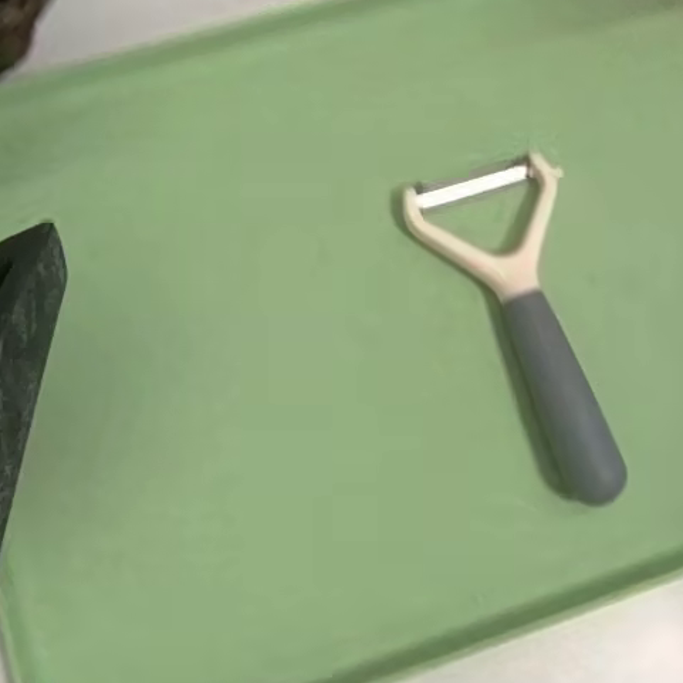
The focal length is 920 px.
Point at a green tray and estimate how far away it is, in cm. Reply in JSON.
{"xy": [297, 530], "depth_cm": 34.9}
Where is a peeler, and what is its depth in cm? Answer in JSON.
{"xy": [581, 445], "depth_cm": 34.4}
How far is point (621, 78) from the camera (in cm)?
41.0
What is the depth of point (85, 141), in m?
0.39
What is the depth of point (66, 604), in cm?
33.7
